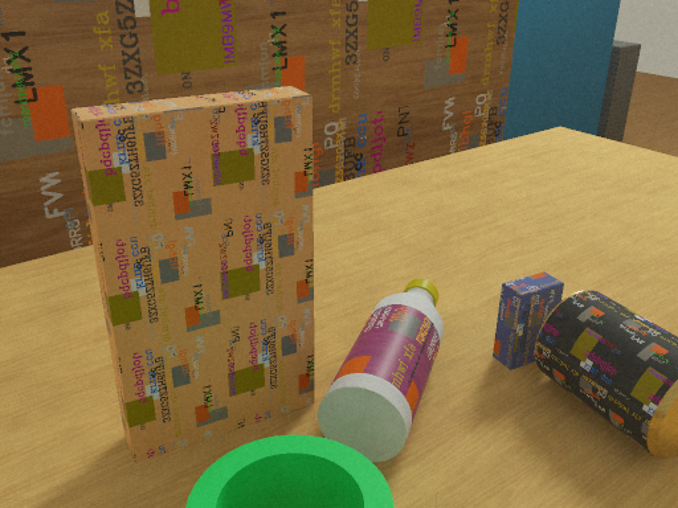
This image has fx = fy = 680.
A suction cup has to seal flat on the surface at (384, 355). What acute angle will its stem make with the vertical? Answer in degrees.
7
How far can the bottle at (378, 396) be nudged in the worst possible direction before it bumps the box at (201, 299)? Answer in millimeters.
19
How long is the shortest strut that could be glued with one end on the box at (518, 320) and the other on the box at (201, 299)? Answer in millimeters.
155
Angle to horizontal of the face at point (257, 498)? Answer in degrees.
90
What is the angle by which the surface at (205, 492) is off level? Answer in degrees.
0
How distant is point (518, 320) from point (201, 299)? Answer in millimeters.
242
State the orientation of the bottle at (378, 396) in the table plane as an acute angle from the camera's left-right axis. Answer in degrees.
72
